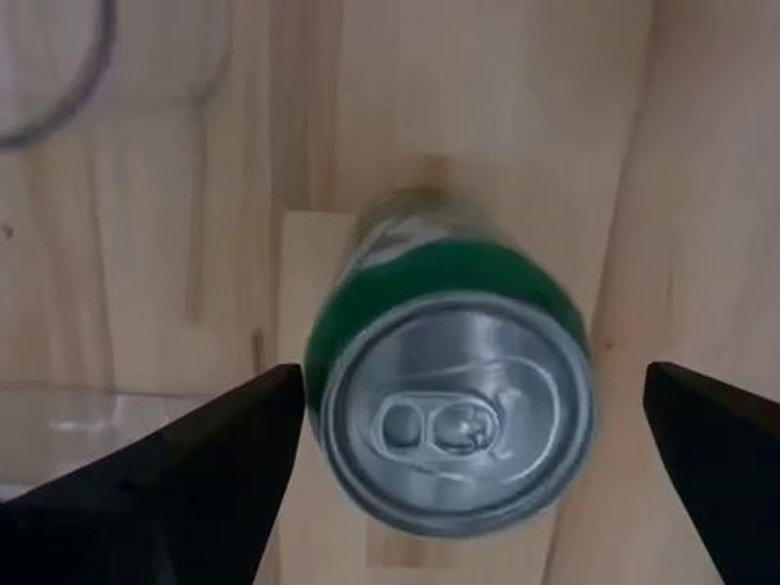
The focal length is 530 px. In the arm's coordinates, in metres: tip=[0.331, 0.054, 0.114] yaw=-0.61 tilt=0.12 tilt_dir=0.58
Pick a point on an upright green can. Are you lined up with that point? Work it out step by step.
Upright green can: at (457, 405)
Going straight down, the gripper lands at: (470, 389)
Gap right in the image ≈ -0.004 m
Gap up in the image ≈ 0.001 m
Image right, in the arm's axes = (cos(yaw), sin(yaw)) = (cos(-0.61), sin(-0.61)) = (0.820, -0.573)
Image up, in the arm's axes = (-sin(yaw), cos(yaw)) = (0.573, 0.820)
Move = gap right × image right + gap up × image up = -0.004 × (0.820, -0.573) + 0.001 × (0.573, 0.820) = (-0.003, 0.003) m
Goal = tip + move = (0.331, 0.054) + (-0.003, 0.003) = (0.328, 0.057) m
Distance to move = √((-0.003)² + 0.003²) = 0.004 m
Lined up (within 0.02 m)? 0.004 < 0.02, so yes
